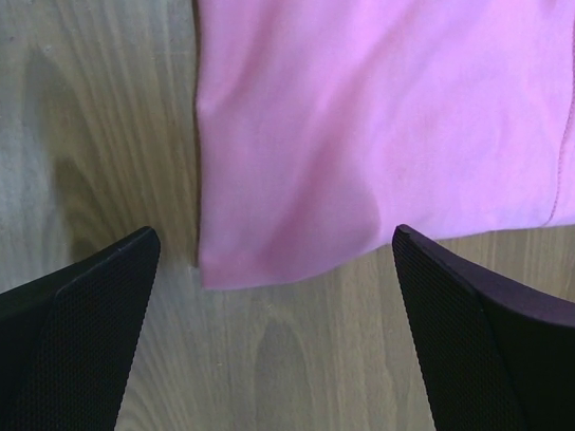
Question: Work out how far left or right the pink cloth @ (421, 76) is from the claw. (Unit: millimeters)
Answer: Approximately 60 millimeters to the right.

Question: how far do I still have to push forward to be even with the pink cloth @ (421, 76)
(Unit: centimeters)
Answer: It's 5.8 centimeters.

